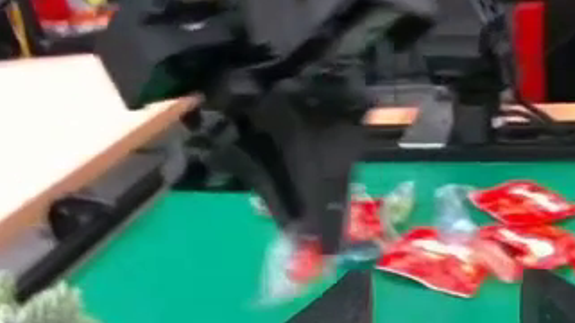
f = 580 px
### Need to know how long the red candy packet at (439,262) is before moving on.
8.6cm.

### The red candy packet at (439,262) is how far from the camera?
Roughly 47.6cm from the viewpoint.

